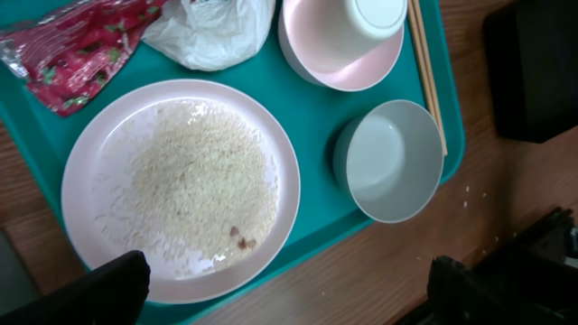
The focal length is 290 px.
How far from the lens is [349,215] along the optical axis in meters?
0.32

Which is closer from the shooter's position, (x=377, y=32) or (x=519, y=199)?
(x=377, y=32)

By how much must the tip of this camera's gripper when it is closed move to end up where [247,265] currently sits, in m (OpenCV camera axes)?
(-0.039, 0.061, 0.177)

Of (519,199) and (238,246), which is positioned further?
(519,199)

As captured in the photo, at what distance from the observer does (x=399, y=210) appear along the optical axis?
0.31m

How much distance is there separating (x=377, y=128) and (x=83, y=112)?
0.903 ft

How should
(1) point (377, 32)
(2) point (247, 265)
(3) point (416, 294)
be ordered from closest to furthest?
(1) point (377, 32) < (2) point (247, 265) < (3) point (416, 294)

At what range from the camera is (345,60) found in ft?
0.82

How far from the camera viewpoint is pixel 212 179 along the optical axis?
25.6 cm

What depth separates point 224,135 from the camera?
0.848 ft

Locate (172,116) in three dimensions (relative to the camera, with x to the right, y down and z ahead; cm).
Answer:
(-9.7, -3.9, 24.2)

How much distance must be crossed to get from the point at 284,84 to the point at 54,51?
0.18 meters

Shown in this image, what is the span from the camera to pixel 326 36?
0.752 ft

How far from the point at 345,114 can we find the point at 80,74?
23.4cm

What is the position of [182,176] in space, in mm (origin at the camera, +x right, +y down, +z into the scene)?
(-91, 11, 248)

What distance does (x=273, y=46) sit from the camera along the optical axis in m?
0.28

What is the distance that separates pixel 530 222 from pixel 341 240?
0.35 metres

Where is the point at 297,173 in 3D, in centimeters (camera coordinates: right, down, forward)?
(0.7, 0.9, 27.6)

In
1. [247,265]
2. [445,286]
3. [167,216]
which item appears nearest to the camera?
[445,286]

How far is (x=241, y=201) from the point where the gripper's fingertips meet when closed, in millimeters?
179

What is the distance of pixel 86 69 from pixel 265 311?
0.27m

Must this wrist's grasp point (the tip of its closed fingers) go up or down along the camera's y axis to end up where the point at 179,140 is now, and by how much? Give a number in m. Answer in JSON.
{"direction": "up", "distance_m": 0.053}

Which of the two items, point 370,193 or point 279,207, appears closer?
point 279,207

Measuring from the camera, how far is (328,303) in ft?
1.07

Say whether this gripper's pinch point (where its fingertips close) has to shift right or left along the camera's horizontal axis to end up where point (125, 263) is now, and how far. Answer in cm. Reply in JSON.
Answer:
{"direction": "left", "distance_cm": 4.6}

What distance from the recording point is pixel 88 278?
0.07 m

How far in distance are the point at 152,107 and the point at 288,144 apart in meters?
0.12
